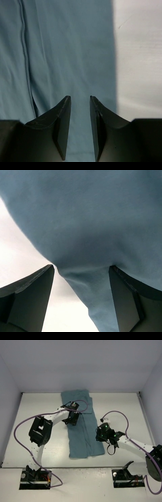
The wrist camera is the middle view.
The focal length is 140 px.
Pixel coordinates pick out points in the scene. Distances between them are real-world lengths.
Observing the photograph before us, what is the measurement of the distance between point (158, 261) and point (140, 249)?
0.022 m

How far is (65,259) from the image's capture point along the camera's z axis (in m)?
0.150

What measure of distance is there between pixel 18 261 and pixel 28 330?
96 mm

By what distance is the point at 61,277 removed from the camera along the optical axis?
167mm

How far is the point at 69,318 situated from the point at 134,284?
14.4 cm

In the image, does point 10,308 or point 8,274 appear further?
point 8,274

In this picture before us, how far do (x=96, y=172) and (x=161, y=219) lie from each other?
0.068m

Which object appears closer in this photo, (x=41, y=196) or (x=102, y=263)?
(x=41, y=196)

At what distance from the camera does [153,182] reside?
0.349 feet

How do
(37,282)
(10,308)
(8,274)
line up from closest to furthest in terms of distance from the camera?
(10,308) → (37,282) → (8,274)

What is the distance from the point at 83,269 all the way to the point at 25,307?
0.078m

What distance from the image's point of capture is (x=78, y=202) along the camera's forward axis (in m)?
0.123

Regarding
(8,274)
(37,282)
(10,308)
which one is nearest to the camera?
(10,308)

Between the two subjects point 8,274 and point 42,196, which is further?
point 8,274

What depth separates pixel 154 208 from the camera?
11.6cm

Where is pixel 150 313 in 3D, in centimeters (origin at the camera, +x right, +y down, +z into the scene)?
(2.8, 2.5, 5.5)

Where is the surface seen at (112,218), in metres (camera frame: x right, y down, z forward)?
(0.028, -0.029, 0.125)

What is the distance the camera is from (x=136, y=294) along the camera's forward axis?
7.2 cm

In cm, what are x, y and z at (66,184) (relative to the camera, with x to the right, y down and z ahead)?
(-1.2, -5.5, 11.8)

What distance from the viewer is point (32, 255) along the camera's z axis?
16.0 centimetres

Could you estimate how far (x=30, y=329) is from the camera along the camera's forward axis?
92 millimetres

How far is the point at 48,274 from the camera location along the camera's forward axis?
0.133m

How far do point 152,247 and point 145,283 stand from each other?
42mm
